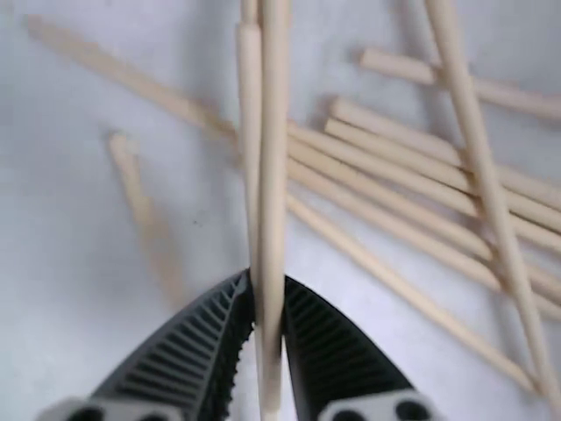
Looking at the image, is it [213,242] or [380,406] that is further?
[213,242]

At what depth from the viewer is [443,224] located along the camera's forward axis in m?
0.119

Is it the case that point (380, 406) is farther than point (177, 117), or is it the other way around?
point (177, 117)

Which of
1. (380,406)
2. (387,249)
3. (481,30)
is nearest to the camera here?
(380,406)

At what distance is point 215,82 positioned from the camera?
10.4 cm

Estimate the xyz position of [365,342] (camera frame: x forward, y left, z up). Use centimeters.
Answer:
(9.7, -2.3, -3.3)

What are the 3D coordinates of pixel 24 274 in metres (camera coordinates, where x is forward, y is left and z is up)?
(0.128, 0.079, -0.022)

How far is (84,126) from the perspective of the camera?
108 mm

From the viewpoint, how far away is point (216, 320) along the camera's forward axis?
0.337 feet

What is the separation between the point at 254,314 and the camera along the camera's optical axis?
0.121 meters

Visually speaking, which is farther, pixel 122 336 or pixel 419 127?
pixel 122 336

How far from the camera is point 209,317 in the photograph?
104 mm

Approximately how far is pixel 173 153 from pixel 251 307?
5.0 centimetres

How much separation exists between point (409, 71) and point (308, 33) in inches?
1.07

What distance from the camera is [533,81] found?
0.104 metres

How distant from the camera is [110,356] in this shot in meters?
0.142

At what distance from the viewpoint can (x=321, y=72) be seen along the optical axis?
0.103 metres

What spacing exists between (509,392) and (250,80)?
14.8cm

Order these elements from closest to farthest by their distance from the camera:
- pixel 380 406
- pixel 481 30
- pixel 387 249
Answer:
1. pixel 380 406
2. pixel 481 30
3. pixel 387 249

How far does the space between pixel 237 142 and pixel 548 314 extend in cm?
11.9

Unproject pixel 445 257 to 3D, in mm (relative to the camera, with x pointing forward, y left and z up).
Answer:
(124, -54, -16)

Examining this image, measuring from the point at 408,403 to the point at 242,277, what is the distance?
6.0cm

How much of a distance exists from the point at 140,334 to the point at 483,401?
0.130 m
